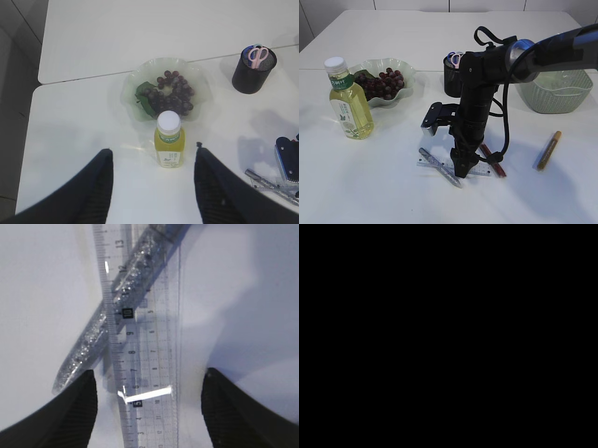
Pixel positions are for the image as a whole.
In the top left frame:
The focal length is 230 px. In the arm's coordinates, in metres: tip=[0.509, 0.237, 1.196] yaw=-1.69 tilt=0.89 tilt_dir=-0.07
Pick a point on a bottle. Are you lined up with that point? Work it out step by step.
Bottle: at (169, 140)
Where the gripper would land if lowered straight down: (165, 219)
Offset right in the image ≈ 0.013 m
Offset up in the image ≈ 0.118 m
Image right, in the arm's axes = (cos(yaw), sin(yaw)) = (cos(-1.69), sin(-1.69)) = (-0.119, -0.993)
Image up, in the arm's axes = (-sin(yaw), cos(yaw)) = (0.993, -0.119)
Move = offset right × image right + offset up × image up = 0.013 × (-0.119, -0.993) + 0.118 × (0.993, -0.119) = (0.116, -0.027) m
New position = tip + move = (0.509, 0.237) + (0.116, -0.027) = (0.625, 0.210) m
Length of the move = √(0.116² + (-0.027)²) = 0.119 m
Lined up (within 0.02 m)? 0.119 ≥ 0.02, so no
